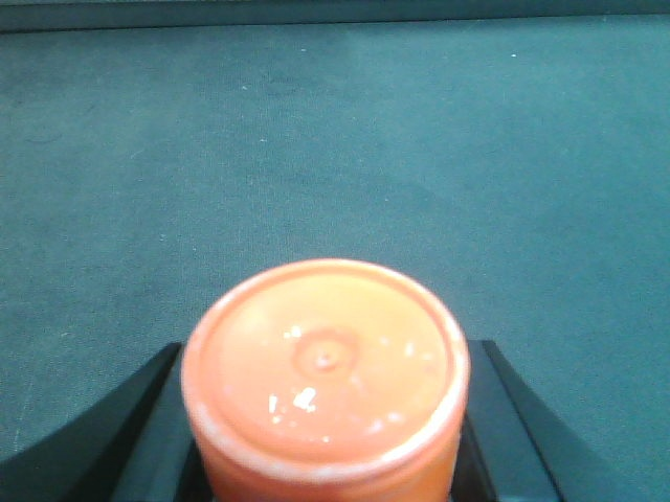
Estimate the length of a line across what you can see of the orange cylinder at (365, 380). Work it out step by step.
Actual span: about 4.4 cm
Endpoints: (182, 380), (467, 380)
Span in pixels = 467 - 182 = 285 px
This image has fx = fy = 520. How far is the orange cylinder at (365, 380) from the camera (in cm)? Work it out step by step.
Depth = focal length * actual span / span in pixels = 520 * 4.4 / 285 = 8.0 cm
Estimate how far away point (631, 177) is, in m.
0.589
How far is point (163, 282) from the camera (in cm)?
48.1
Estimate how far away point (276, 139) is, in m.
0.625
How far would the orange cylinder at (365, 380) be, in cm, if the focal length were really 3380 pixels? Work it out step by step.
Depth = focal length * actual span / span in pixels = 3380 * 4.4 / 285 = 52.2 cm
